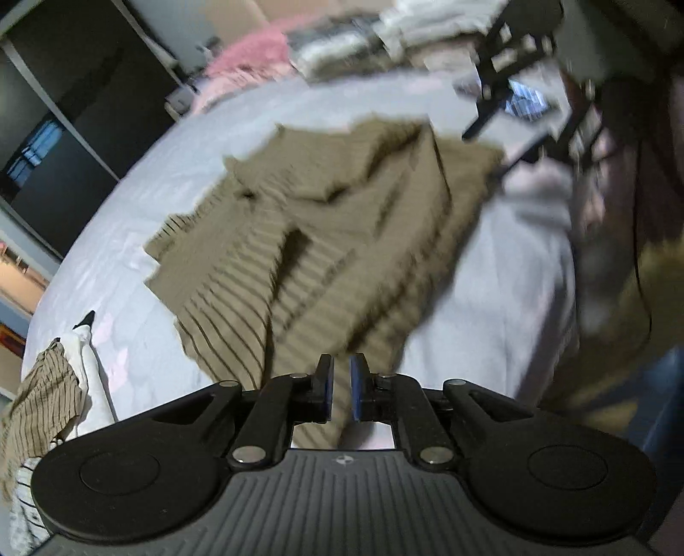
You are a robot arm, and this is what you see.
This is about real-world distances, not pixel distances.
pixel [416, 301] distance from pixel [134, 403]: 34 cm
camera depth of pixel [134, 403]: 30 cm
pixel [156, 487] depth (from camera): 4 cm
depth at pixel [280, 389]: 9 cm
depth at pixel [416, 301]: 22 cm
